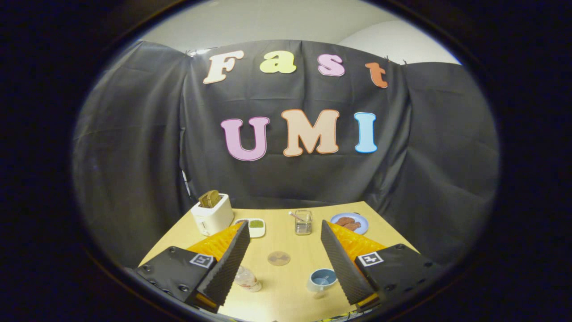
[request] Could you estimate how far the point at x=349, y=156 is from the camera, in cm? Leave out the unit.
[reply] 87
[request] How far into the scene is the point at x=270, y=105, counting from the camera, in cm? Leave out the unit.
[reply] 76
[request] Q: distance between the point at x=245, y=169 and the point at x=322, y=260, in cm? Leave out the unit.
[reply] 69
